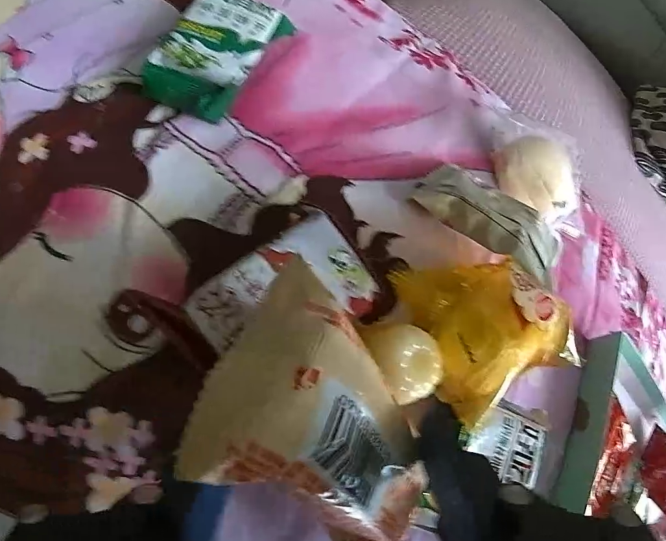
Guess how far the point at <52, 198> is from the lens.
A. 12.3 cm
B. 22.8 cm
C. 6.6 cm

A.

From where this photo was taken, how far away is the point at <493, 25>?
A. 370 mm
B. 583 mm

A.

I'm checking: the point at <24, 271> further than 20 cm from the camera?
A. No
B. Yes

A.

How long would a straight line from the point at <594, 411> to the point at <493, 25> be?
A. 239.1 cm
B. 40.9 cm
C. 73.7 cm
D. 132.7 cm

B.

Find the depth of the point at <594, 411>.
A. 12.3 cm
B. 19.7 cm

B.

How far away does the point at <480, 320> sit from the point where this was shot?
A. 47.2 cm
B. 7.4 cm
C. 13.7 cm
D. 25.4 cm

C.

